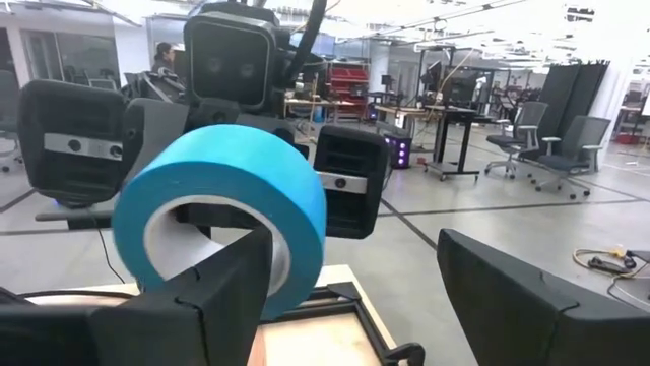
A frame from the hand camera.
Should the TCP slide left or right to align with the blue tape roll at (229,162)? left
